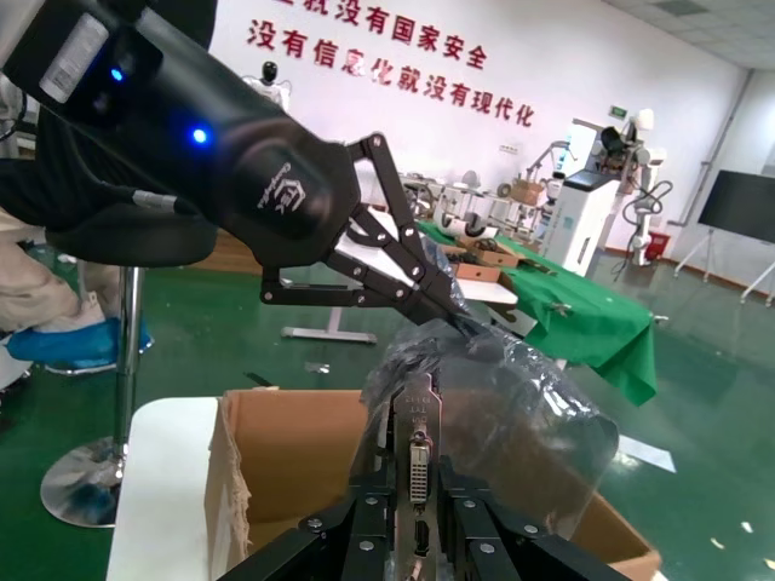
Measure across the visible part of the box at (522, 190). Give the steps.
True size: about 36.9 cm
Endpoints: (511, 187), (539, 195)
Apparent size = sqrt((539 - 511)^2 + (195 - 187)^2) = 29 px
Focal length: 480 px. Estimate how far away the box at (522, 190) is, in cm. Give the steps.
Distance from the camera = focal length * true size / apparent size = 480 * 36.9 / 29 = 610.8 cm
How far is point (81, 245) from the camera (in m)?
1.038
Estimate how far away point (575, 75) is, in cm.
708.5
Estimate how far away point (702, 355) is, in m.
4.124
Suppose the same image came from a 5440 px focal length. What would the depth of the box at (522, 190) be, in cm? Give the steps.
Distance from the camera = focal length * true size / apparent size = 5440 * 36.9 / 29 = 6921.9 cm
